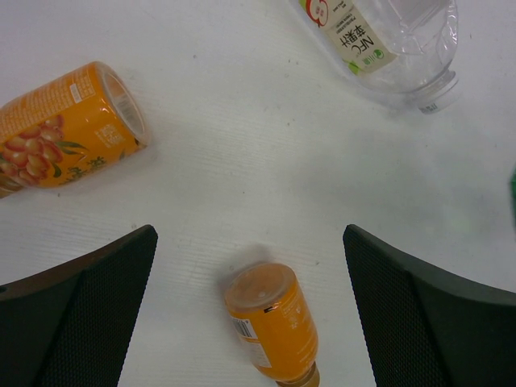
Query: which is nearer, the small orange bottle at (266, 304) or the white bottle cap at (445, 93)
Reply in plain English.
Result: Depth-wise, of the small orange bottle at (266, 304) and the white bottle cap at (445, 93), the nearer is the small orange bottle.
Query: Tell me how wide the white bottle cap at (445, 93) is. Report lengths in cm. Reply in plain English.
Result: Side to side, the width of the white bottle cap at (445, 93) is about 2.1 cm.
